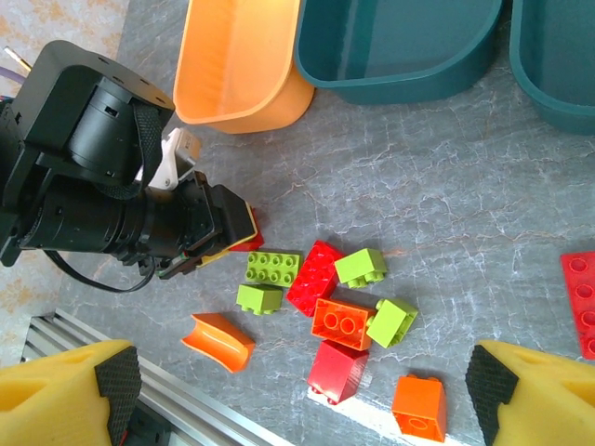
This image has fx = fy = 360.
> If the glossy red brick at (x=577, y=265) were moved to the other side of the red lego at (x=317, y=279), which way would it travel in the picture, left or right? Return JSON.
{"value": "left"}
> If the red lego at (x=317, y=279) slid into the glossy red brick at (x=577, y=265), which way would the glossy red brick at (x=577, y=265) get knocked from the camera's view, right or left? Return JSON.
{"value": "right"}
